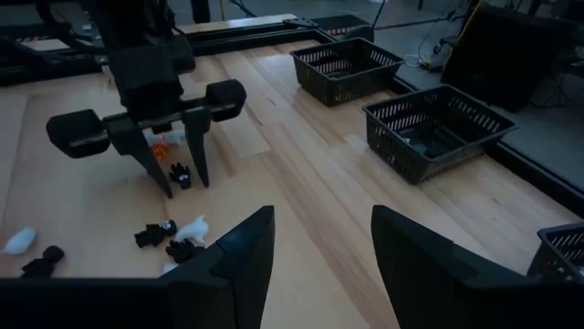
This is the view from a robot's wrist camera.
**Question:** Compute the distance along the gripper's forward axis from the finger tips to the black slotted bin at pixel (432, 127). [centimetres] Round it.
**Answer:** 32 cm

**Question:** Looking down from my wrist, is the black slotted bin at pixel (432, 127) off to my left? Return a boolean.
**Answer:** false

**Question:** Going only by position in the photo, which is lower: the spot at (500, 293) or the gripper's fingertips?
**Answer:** the spot at (500, 293)

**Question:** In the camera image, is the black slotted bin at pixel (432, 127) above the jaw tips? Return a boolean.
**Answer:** true

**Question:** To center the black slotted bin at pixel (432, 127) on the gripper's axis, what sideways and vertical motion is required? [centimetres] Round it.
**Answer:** right: 19 cm / down: 4 cm

